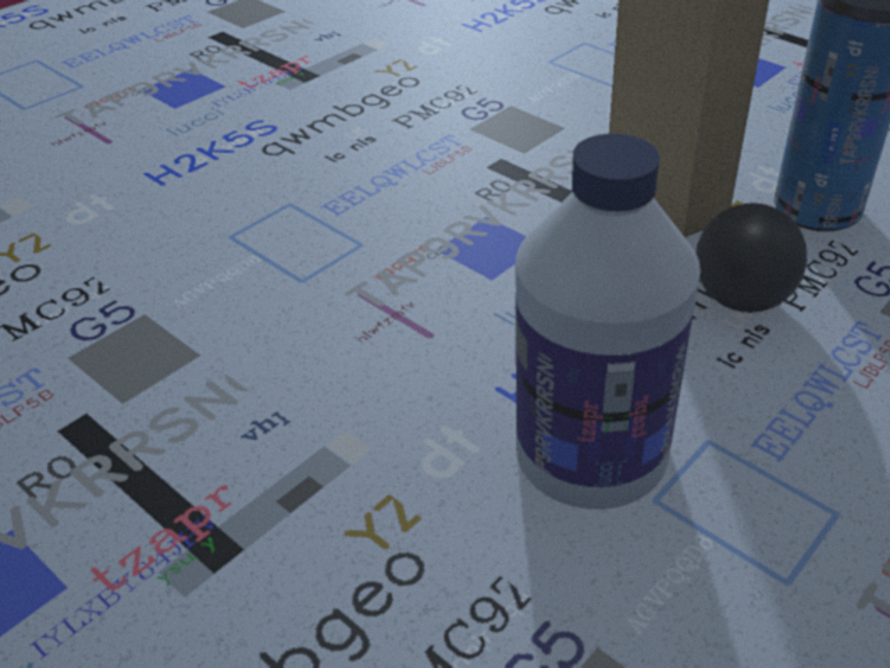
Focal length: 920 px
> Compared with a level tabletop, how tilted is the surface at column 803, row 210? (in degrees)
90 degrees
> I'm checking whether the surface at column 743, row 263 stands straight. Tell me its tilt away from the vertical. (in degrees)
29 degrees
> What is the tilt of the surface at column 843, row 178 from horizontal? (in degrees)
90 degrees
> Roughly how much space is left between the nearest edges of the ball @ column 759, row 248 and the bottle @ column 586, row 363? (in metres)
0.072 m
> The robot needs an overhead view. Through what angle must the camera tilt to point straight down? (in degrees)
48 degrees
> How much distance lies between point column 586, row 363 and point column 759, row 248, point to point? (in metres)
0.155 m
